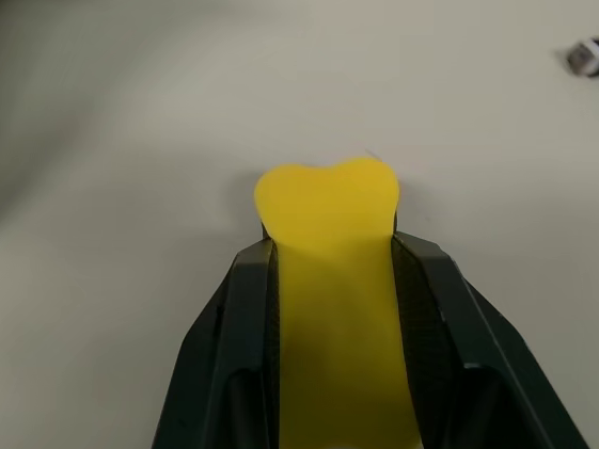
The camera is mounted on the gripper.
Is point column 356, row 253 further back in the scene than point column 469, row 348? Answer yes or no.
Yes.

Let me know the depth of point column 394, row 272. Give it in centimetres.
The depth of point column 394, row 272 is 9.3 cm.

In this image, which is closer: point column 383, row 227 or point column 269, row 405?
The nearer to the camera, of point column 383, row 227 and point column 269, row 405, is point column 269, row 405.

